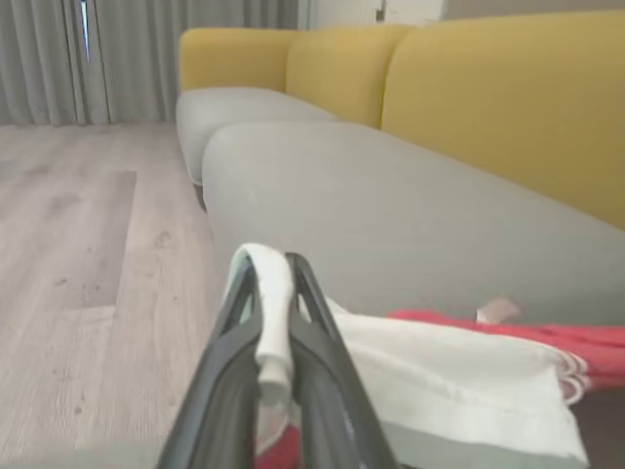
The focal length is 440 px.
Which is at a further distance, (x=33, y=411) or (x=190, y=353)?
(x=190, y=353)

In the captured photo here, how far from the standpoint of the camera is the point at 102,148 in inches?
95.74

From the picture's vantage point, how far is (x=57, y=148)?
2388 mm

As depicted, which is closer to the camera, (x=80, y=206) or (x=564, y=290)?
(x=564, y=290)

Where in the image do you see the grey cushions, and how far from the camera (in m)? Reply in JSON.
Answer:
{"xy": [414, 221], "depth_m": 0.624}

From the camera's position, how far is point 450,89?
1.18 m

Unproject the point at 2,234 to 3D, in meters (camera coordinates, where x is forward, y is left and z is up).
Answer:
(1.316, 1.002, 0.001)

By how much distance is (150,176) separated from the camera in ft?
6.42

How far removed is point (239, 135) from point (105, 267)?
20.65 inches

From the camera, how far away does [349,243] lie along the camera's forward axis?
0.57 meters

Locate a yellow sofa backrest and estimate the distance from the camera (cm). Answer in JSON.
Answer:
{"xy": [594, 123], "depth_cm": 80.1}

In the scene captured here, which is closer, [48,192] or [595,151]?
[595,151]

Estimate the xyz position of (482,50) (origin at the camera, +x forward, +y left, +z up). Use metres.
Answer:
(1.073, -0.403, 0.439)

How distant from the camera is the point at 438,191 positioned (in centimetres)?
76.0

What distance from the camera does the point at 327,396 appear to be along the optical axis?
0.07 m

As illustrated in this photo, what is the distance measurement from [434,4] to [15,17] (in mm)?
2679

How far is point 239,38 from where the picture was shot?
2419 mm

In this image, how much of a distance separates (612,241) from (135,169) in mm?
1930

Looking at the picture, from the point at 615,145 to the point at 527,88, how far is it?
24.4 cm
